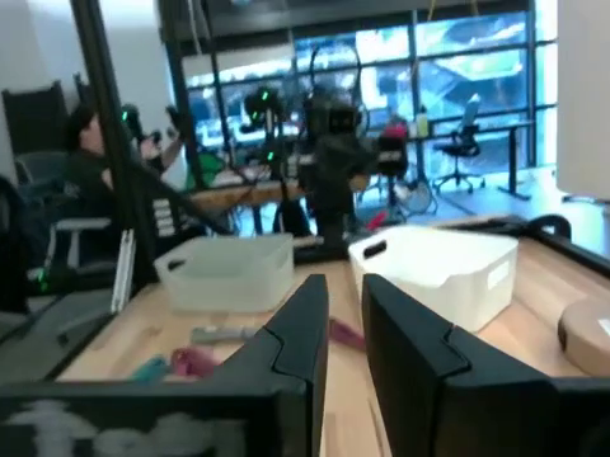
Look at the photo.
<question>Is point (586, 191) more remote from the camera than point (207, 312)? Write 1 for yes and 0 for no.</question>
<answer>0</answer>
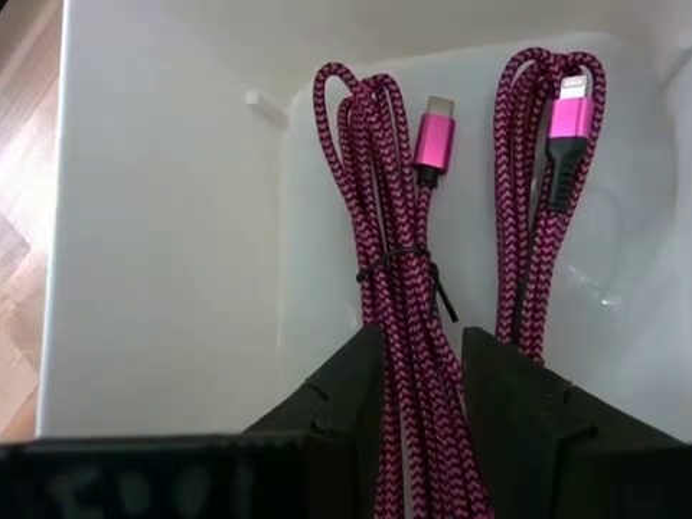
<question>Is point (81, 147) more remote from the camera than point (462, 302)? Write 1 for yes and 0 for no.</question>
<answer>0</answer>
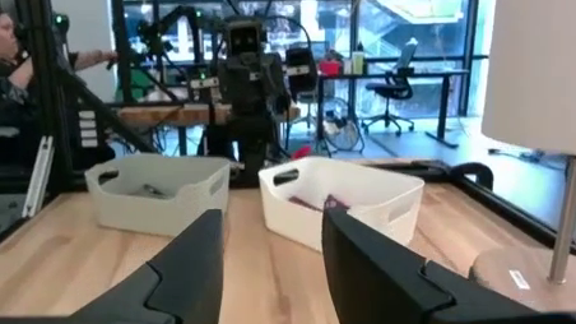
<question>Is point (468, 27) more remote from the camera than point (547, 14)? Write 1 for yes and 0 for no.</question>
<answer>1</answer>
